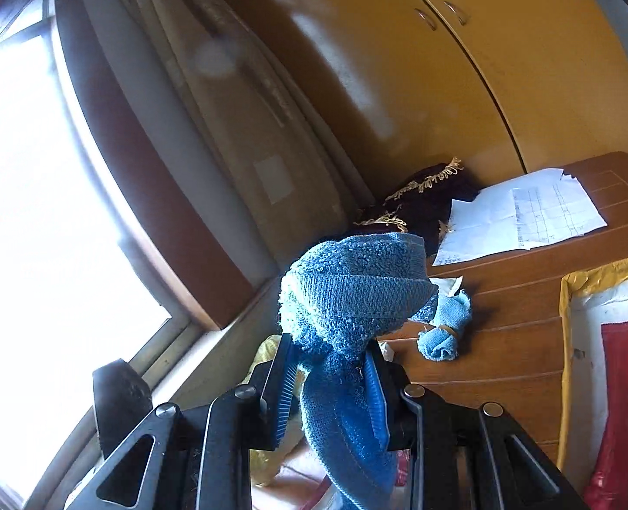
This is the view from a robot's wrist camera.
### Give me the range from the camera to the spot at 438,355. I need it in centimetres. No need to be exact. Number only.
23

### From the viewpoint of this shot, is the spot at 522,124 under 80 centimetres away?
Yes

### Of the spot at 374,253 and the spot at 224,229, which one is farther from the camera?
spot at 224,229

